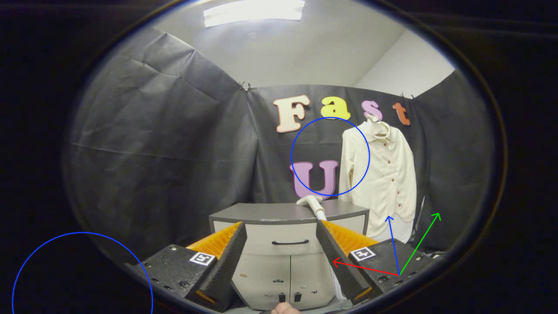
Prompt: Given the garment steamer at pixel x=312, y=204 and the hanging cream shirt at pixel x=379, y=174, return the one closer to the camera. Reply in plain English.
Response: The nearer one is the garment steamer.

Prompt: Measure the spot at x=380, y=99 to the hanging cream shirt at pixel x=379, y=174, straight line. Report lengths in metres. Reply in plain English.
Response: Best guess: 1.047 m.

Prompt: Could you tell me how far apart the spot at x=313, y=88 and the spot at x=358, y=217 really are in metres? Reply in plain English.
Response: 1.141 m

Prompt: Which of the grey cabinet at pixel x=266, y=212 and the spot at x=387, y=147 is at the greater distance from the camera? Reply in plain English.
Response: The spot at x=387, y=147.

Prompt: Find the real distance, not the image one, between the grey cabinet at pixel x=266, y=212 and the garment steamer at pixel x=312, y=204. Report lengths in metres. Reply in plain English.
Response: Close to 0.166 m.

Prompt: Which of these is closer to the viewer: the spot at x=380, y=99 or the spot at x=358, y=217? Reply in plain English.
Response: It's the spot at x=358, y=217.

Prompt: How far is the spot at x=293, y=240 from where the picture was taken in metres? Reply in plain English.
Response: It's roughly 0.363 m from the lens.

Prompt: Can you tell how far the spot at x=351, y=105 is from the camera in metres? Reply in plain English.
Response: 1.000 m.

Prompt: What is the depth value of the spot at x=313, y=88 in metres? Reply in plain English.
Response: Depth: 1.045 m.

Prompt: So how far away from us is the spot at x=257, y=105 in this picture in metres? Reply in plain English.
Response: Close to 1.003 m.

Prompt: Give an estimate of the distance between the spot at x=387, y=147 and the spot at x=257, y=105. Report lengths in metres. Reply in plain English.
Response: Straight line: 0.932 m.

